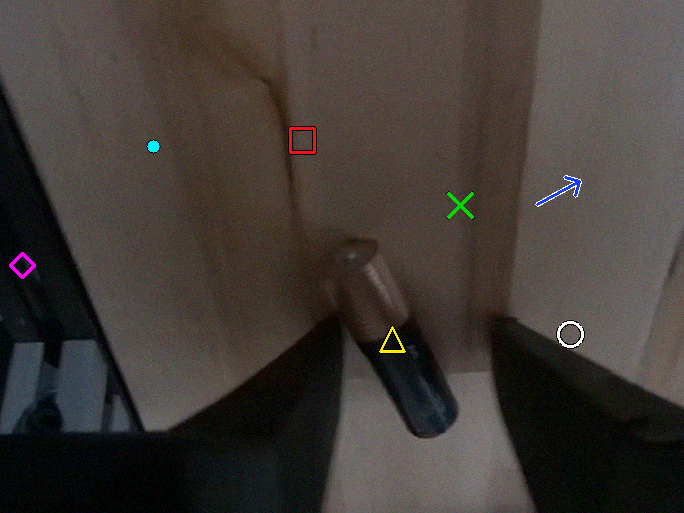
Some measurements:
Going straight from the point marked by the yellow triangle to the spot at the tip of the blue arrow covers 0.045 metres.
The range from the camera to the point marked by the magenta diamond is 0.092 metres.
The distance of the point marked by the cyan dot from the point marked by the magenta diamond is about 0.037 metres.
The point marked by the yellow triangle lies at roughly 0.090 metres from the camera.
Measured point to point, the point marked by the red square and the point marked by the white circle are 0.071 metres apart.
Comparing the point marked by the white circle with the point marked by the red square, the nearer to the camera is the point marked by the red square.
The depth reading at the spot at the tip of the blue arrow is 0.081 metres.
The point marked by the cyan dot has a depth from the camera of 0.080 metres.
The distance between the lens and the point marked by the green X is 0.082 metres.
